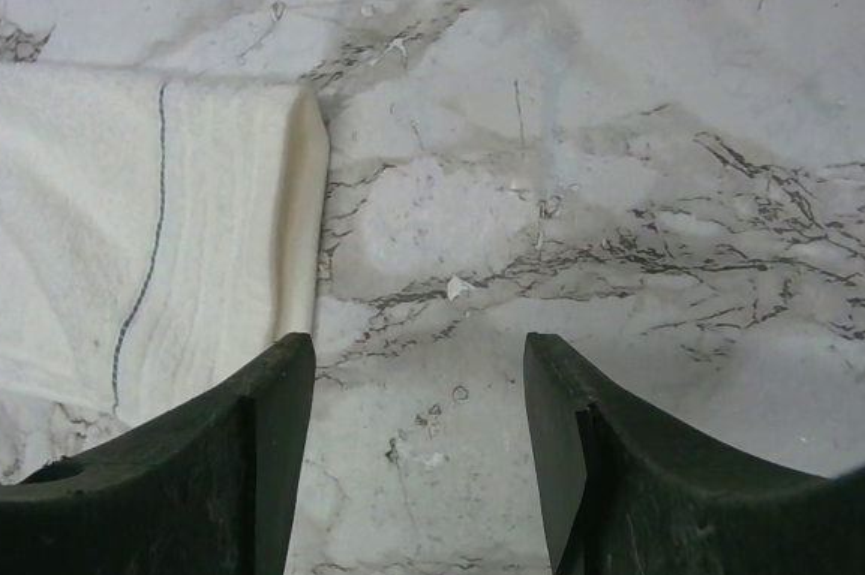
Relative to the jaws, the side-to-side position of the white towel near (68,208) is 0.17 m to the left.
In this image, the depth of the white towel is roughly 0.30 m.
